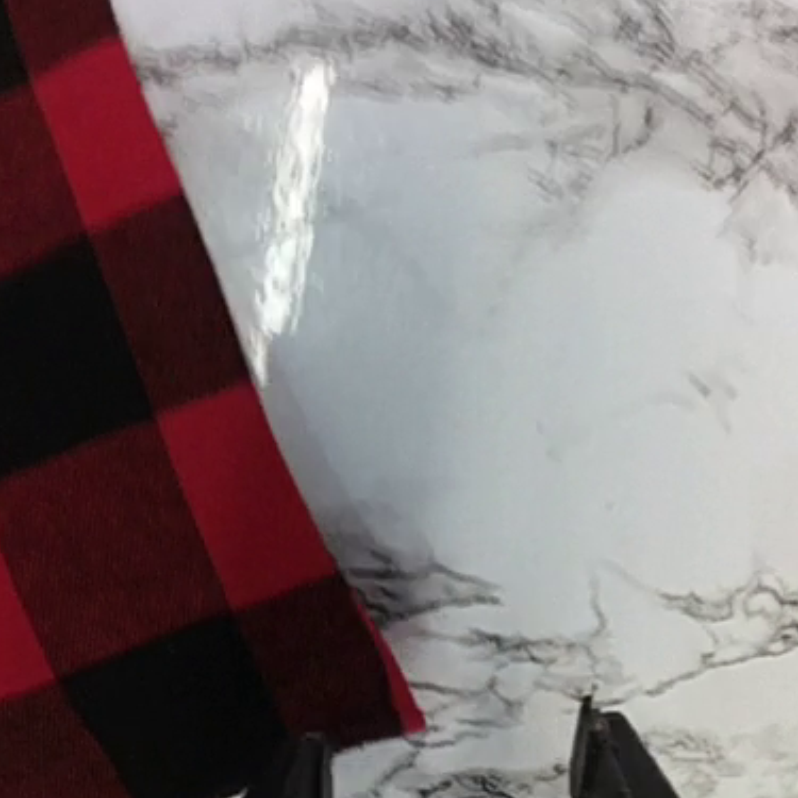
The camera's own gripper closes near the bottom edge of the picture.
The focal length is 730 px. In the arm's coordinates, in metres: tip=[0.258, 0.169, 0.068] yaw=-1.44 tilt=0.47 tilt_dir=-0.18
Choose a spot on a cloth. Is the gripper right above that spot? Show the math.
Cloth: at (56, 603)
Going straight down, the gripper lands at: (389, 637)
Gap right in the picture ≈ -0.069 m
Gap up in the picture ≈ 0.010 m
Picture right, in the arm's axes = (cos(yaw), sin(yaw)) = (cos(-1.44), sin(-1.44)) = (0.130, -0.991)
Picture up, in the arm's axes = (-sin(yaw), cos(yaw)) = (0.991, 0.130)
Move = gap right · picture right + gap up · picture up = -0.069 · (0.130, -0.991) + 0.010 · (0.991, 0.130) = (0.001, 0.070) m
New position = tip + move = (0.258, 0.169) + (0.001, 0.070) = (0.259, 0.239) m
Distance to move = √(0.001² + 0.070²) = 0.070 m
Lined up (within 0.02 m)? 0.070 ≥ 0.02, so no
